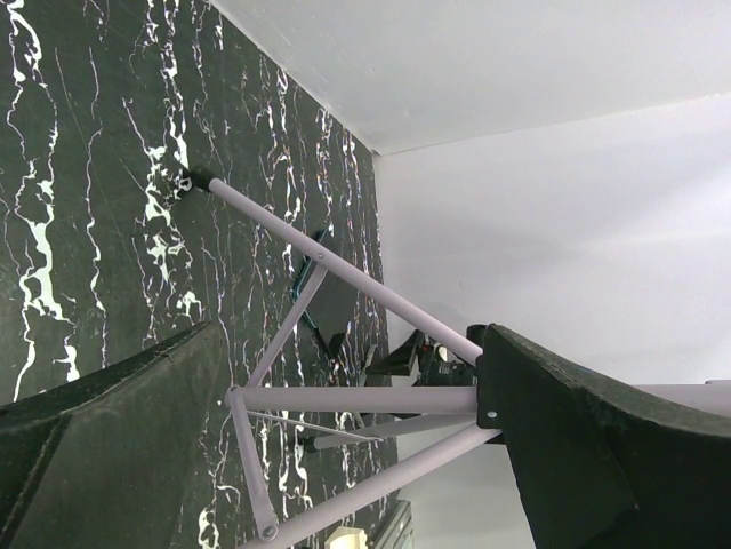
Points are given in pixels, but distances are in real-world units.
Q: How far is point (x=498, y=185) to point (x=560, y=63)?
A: 10.7 inches
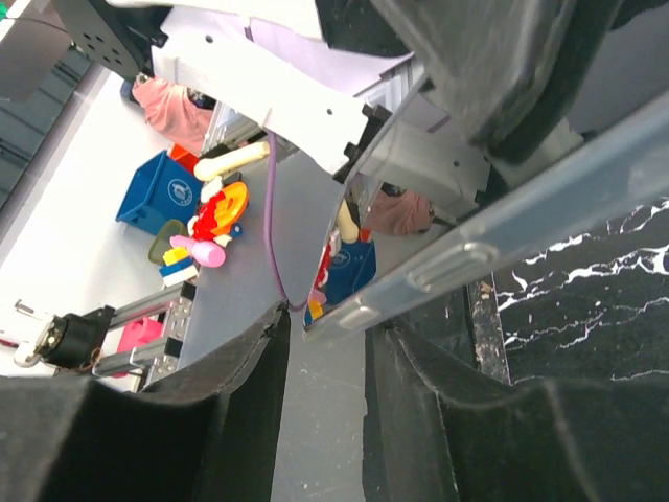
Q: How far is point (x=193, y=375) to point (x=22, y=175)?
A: 96.5 inches
